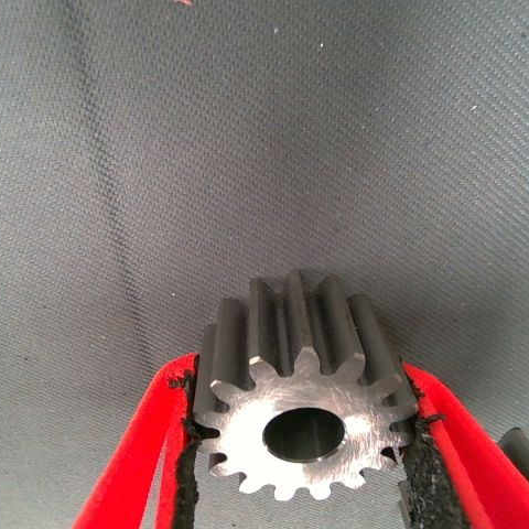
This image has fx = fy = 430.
In reality, the small dull steel spur gear located at column 305, row 402 is 37 mm wide.
